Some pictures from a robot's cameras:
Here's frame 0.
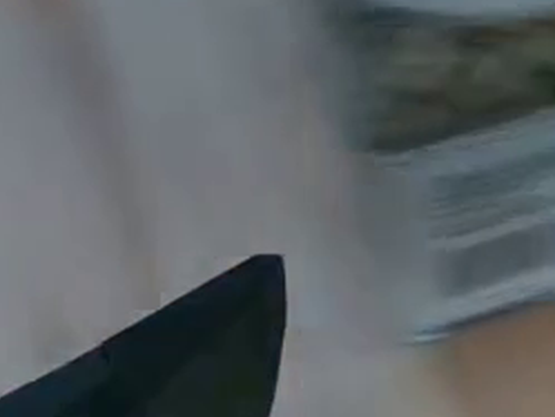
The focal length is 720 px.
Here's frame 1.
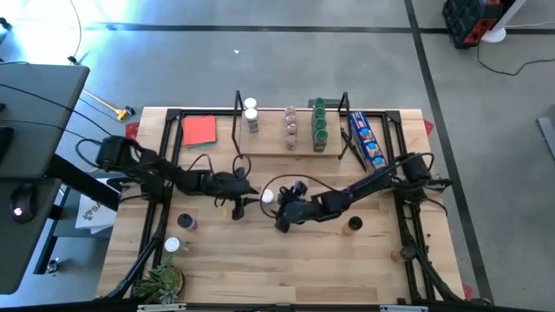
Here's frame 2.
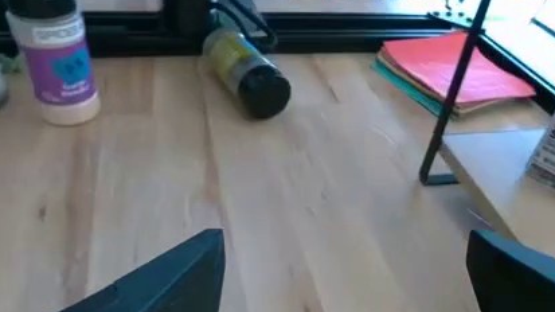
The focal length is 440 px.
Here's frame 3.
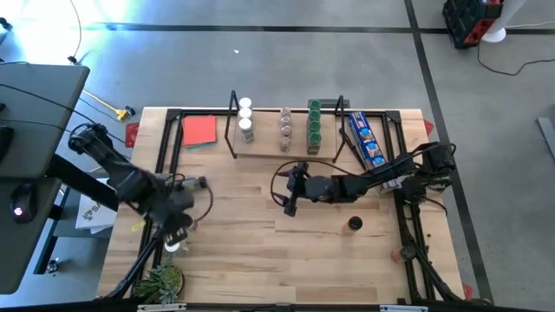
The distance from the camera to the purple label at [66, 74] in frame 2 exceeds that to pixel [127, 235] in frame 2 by 5.9 cm.
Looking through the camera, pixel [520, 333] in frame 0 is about 14.2 cm away.
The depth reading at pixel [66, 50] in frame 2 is 33.5 cm.
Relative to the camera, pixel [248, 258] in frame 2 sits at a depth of 27.9 cm.
